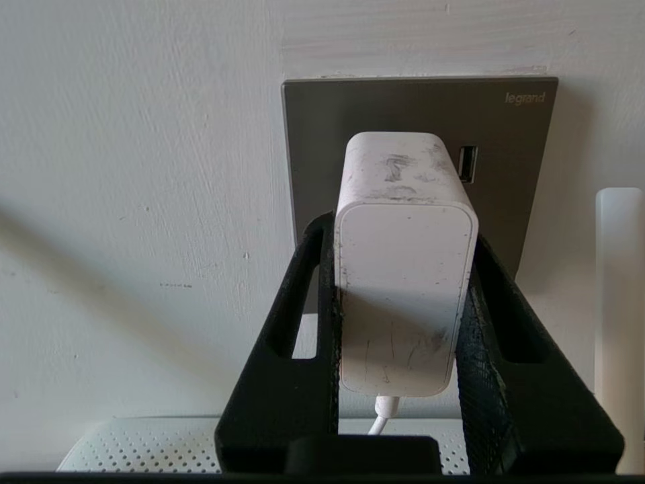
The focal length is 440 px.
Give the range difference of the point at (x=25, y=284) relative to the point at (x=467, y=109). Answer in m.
0.044 m

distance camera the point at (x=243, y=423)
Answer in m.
0.067 m

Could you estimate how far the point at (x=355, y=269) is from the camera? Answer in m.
0.094 m

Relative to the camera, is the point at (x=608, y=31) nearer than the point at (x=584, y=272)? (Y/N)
Y

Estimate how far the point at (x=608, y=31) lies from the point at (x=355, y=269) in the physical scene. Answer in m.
0.116 m

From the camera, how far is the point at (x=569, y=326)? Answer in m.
0.189 m

